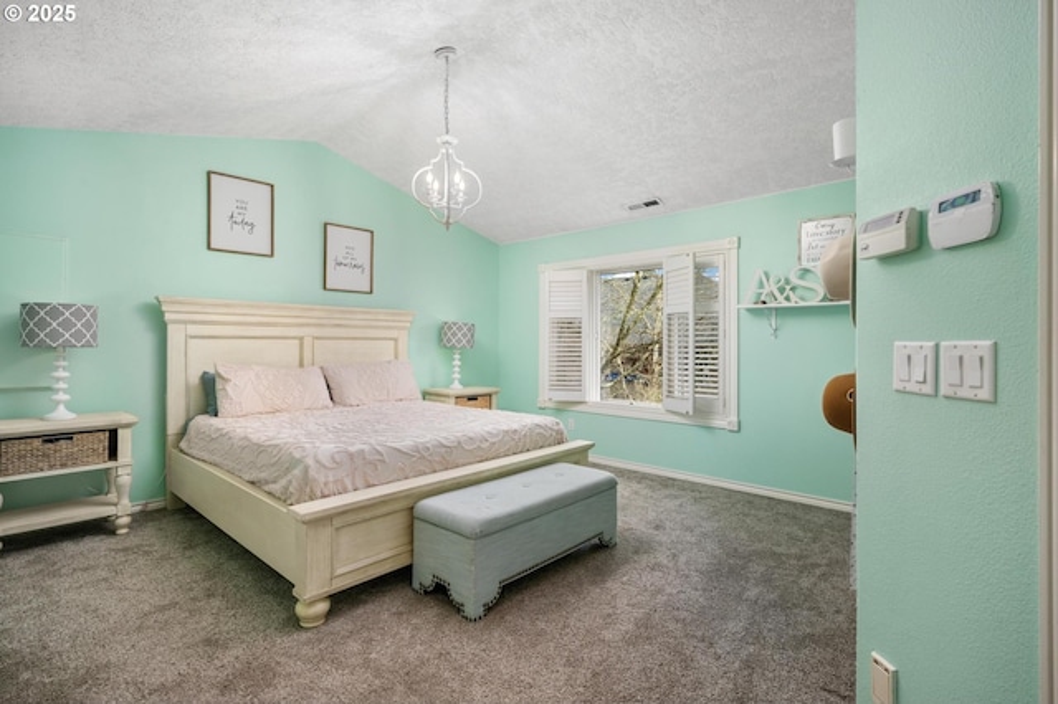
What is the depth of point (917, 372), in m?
1.17
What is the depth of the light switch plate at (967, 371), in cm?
102.9
